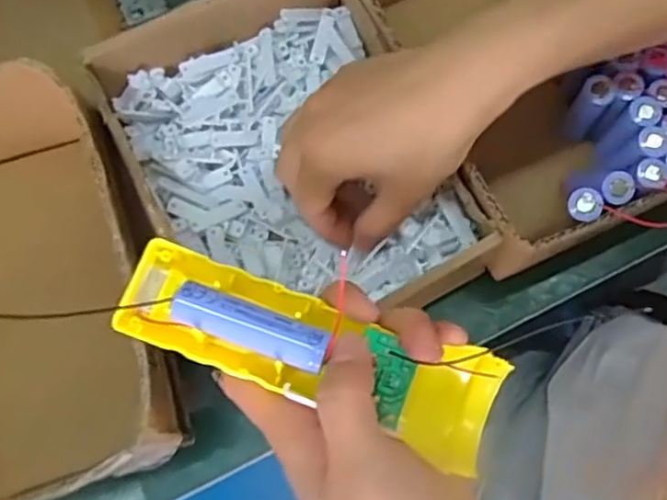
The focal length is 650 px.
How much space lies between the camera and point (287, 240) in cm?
40.8

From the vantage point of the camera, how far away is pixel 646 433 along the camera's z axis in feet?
1.23

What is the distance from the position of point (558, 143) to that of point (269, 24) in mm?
201

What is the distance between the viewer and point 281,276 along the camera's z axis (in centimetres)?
40.0

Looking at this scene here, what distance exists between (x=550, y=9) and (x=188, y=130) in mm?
225

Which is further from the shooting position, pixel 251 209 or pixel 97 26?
pixel 97 26

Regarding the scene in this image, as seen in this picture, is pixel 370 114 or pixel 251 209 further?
pixel 251 209

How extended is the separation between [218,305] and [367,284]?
0.13 metres

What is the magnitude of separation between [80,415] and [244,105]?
0.711 feet

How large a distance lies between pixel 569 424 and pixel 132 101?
1.194 ft

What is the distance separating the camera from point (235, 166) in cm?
42.0

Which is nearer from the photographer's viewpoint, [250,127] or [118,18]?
[250,127]

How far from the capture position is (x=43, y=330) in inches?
16.89

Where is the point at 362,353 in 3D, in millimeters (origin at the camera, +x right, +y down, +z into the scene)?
(12, 41, 257)

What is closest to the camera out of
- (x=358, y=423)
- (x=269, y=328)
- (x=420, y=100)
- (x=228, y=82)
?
(x=358, y=423)

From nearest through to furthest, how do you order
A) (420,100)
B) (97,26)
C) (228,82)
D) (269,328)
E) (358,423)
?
(358,423)
(269,328)
(420,100)
(228,82)
(97,26)

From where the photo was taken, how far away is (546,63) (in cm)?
30.1

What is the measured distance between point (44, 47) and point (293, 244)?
8.89 inches

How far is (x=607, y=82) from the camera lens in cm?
35.8

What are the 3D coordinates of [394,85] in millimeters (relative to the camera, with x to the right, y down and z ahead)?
(30, -79, 313)

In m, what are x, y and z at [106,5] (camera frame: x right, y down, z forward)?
(-0.157, -0.171, 0.472)

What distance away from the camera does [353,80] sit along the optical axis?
0.33 meters

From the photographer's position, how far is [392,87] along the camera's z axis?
0.31 metres
